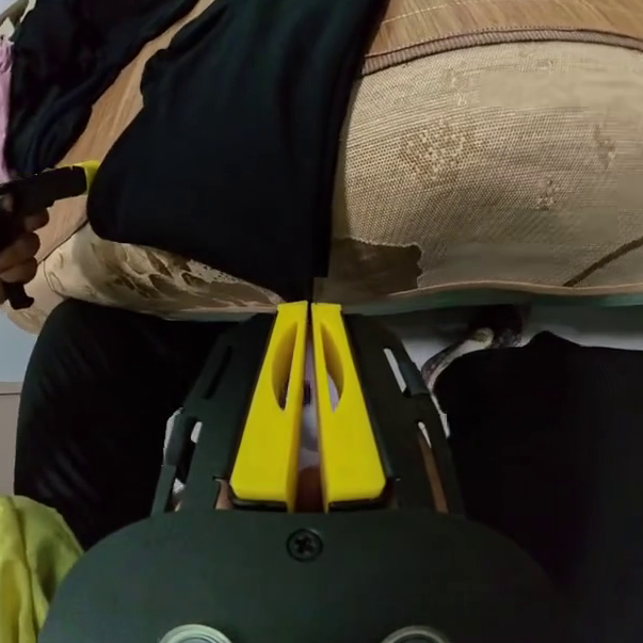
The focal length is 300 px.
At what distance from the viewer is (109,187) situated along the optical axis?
8.33 inches

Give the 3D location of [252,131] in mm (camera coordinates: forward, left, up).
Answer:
(161, 42, 118)

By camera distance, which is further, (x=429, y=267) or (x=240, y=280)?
(x=240, y=280)

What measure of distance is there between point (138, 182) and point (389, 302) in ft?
0.83

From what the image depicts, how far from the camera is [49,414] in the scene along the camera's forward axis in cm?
30.1

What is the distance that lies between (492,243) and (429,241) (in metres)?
0.04

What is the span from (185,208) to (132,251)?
13.0cm

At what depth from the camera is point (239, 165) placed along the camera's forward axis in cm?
16.8

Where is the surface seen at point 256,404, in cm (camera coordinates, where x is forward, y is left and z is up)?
(7.7, 1.7, -2.2)

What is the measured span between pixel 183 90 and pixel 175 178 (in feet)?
0.30

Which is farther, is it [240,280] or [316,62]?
[240,280]

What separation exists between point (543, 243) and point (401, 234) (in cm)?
9.8

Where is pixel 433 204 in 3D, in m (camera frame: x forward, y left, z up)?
(0.159, -0.066, 0.068)

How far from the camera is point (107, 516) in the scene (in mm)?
262

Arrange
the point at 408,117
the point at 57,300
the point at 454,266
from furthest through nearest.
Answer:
the point at 57,300 > the point at 454,266 > the point at 408,117

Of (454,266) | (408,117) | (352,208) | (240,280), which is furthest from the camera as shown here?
(240,280)

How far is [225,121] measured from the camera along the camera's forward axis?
169mm

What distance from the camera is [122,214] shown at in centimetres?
21.2

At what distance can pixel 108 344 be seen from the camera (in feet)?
1.33

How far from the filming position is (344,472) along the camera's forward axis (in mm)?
63

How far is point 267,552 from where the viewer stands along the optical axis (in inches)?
1.70

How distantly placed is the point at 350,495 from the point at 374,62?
211 millimetres

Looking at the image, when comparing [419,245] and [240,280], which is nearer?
[419,245]
